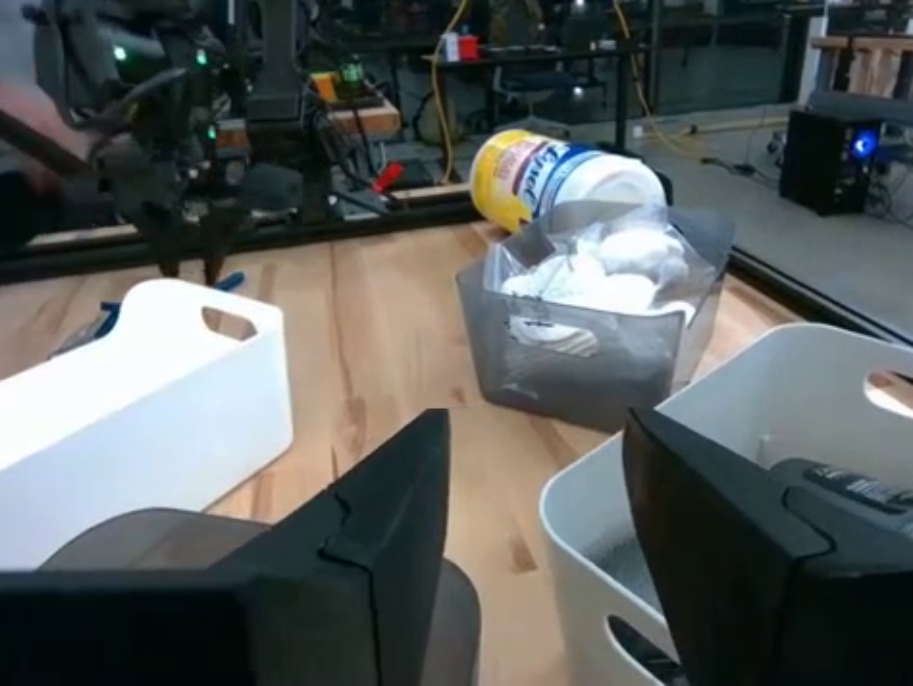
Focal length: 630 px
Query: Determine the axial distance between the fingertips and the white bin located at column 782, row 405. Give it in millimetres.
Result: 189 millimetres
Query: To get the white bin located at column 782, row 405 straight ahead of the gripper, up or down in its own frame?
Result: down
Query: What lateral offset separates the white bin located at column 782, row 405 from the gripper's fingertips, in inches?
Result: right 5.4 inches
